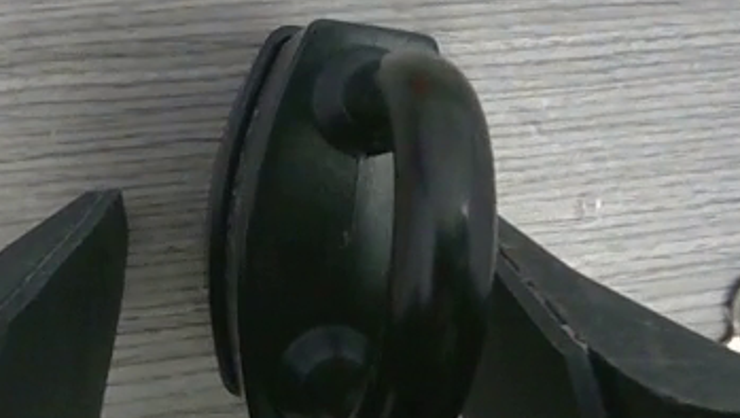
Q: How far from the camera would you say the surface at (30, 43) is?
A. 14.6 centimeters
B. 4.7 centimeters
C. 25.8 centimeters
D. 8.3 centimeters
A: A
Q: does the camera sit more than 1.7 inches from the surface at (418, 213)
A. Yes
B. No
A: A
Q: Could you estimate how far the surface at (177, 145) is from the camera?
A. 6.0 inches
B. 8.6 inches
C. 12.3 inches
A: A
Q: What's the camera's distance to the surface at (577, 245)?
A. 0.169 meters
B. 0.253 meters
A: A
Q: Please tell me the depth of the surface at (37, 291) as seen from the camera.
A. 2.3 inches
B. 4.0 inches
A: B
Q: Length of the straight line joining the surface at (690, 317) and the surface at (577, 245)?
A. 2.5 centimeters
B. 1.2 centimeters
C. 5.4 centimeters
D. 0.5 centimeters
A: A
